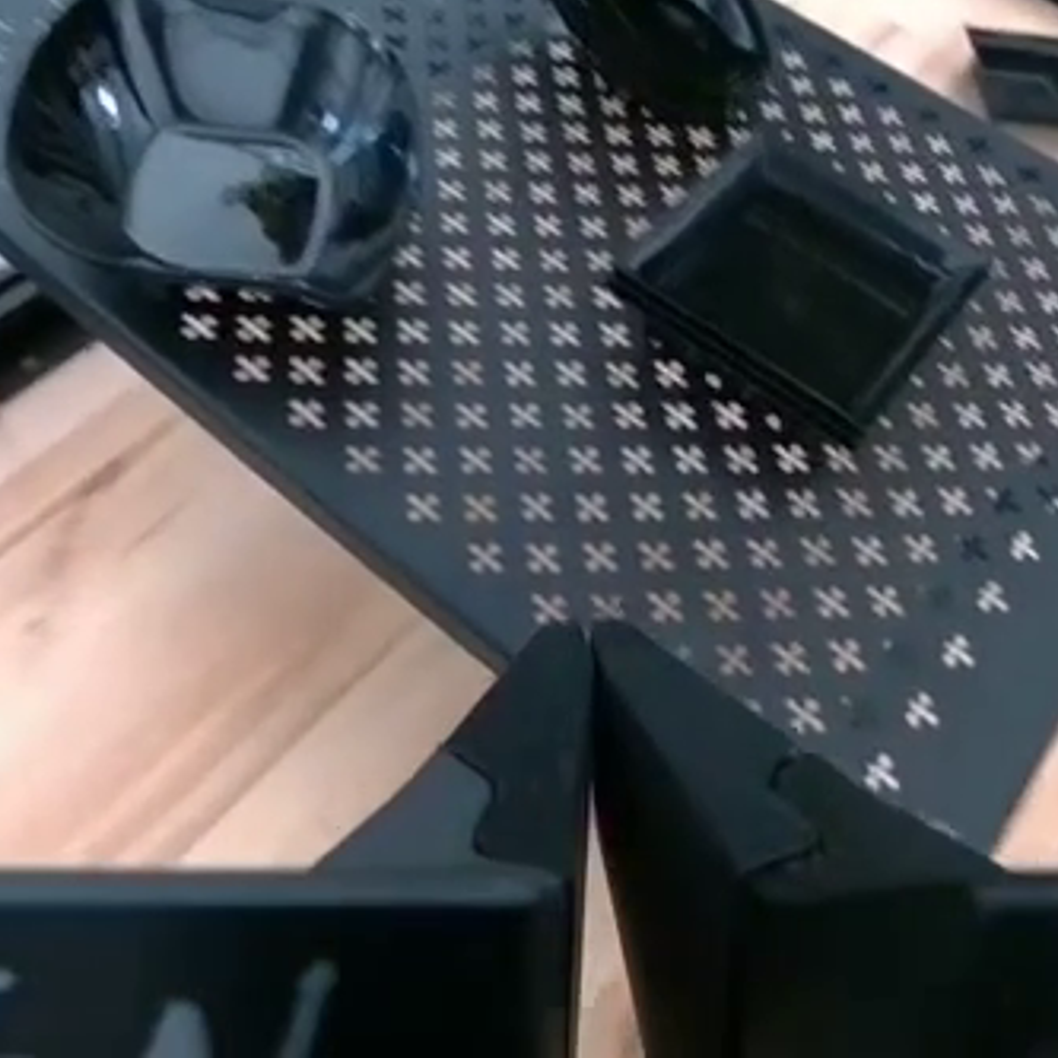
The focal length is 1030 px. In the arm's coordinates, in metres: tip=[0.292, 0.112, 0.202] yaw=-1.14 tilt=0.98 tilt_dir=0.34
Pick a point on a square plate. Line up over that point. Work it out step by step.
Square plate: at (786, 274)
Spot straight below the gripper: (441, 1011)
Offset right in the image ≈ 0.060 m
Offset up in the image ≈ 0.126 m
Image right, in the arm's axes = (cos(yaw), sin(yaw)) = (cos(-1.14), sin(-1.14)) = (0.418, -0.909)
Image up, in the arm's axes = (-sin(yaw), cos(yaw)) = (0.909, 0.418)
Move = offset right × image right + offset up × image up = 0.060 × (0.418, -0.909) + 0.126 × (0.909, 0.418) = (0.140, -0.002) m
Goal = tip + move = (0.292, 0.112) + (0.140, -0.002) = (0.432, 0.110) m
Distance to move = √(0.140² + (-0.002)²) = 0.140 m
Lined up before moving (within 0.02 m)? 0.140 ≥ 0.02, so no
